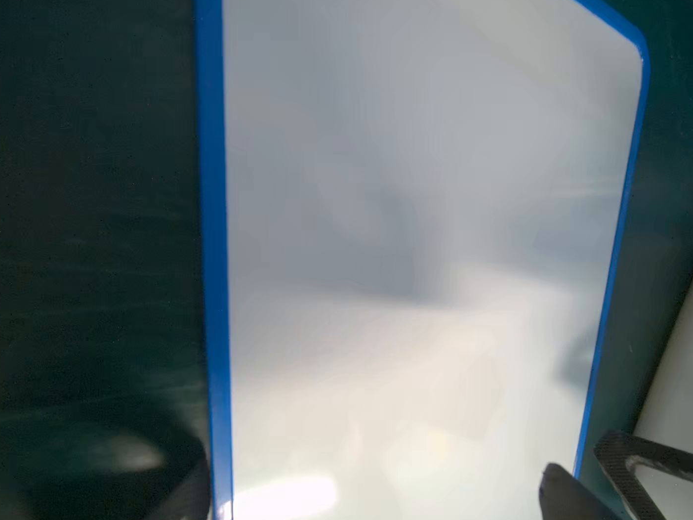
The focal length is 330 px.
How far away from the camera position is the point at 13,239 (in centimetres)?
7.6

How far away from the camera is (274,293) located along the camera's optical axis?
0.099 metres

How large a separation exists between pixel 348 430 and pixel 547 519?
64mm

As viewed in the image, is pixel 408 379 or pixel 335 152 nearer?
pixel 335 152

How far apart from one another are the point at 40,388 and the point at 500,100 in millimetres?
158

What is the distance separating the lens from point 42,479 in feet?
0.271

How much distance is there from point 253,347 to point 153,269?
32 millimetres

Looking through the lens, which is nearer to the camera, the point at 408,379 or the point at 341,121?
the point at 341,121

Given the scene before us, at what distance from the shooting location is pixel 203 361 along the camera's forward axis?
0.094m

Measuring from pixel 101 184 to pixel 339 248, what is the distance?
0.194 ft

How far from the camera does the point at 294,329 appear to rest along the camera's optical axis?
0.103m

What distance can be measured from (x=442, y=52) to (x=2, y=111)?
11.2 centimetres

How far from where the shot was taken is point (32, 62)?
0.074m

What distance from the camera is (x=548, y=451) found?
175mm

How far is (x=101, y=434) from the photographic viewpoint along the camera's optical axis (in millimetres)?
86

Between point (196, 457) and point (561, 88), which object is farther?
point (561, 88)

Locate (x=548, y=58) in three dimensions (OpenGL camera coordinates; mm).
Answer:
(81, 75, -130)

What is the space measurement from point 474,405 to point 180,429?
0.115m

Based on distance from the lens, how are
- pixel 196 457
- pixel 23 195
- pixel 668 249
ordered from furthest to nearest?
1. pixel 668 249
2. pixel 196 457
3. pixel 23 195

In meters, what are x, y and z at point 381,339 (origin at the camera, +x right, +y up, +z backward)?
(0.013, -0.027, -0.116)

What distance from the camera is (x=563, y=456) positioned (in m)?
0.182

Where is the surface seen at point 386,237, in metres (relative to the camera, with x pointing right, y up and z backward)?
(0.014, 0.007, -0.111)

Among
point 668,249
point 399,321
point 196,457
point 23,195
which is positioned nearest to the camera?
point 23,195
